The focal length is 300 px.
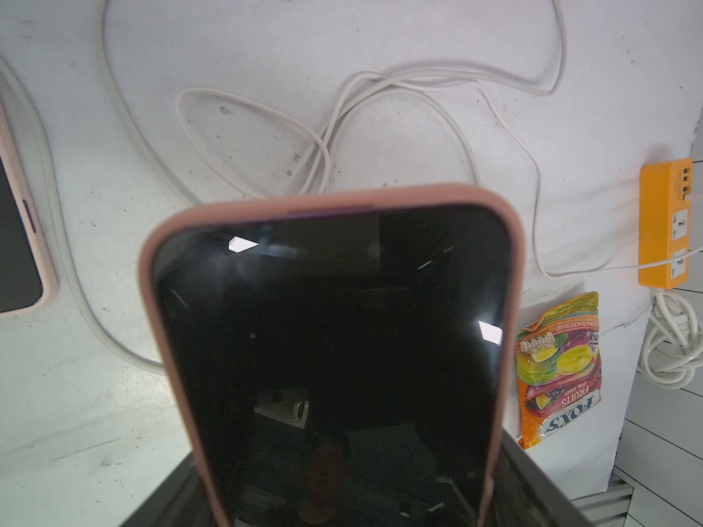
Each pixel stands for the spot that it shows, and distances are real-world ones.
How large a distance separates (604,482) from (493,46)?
606 millimetres

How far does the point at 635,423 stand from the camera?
0.490 meters

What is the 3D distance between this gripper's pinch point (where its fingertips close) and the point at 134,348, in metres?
0.190

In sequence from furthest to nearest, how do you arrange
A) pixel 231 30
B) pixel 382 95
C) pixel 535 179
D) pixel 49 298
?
pixel 535 179
pixel 382 95
pixel 231 30
pixel 49 298

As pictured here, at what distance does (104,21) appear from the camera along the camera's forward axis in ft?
0.584

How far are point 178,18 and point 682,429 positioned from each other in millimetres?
749

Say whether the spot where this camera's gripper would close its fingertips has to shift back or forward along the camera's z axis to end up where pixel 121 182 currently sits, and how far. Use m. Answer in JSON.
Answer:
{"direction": "forward", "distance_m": 0.097}

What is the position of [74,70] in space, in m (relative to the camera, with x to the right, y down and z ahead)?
(-0.171, -0.111, 0.175)

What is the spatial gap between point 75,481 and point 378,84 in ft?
1.187

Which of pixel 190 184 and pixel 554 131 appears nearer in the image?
pixel 190 184

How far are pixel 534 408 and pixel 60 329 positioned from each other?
451mm

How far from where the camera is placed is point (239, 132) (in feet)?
0.706

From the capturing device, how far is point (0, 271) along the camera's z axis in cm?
16.7

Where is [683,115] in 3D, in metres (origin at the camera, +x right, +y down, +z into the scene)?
(0.454, -0.191, 0.422)

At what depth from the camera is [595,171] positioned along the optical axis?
0.369 metres

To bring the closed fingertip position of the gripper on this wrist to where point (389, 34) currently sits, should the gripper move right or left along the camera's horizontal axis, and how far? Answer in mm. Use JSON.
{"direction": "right", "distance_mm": 35}

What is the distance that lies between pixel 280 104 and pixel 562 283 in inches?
14.68

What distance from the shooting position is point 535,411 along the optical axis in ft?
1.152

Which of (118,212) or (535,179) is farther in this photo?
(535,179)

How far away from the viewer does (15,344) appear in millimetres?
181

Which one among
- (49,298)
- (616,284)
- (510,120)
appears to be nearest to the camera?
(49,298)

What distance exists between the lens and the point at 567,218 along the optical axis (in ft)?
1.185

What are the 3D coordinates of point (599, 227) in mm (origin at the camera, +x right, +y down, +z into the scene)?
(312, -43, 386)

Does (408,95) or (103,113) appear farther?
(408,95)

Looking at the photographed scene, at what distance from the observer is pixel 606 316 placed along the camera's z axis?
0.417 metres

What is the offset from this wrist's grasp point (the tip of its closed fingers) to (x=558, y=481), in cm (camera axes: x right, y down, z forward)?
(29.4, 23.8, 33.3)

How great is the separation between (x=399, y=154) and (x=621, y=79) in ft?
1.036
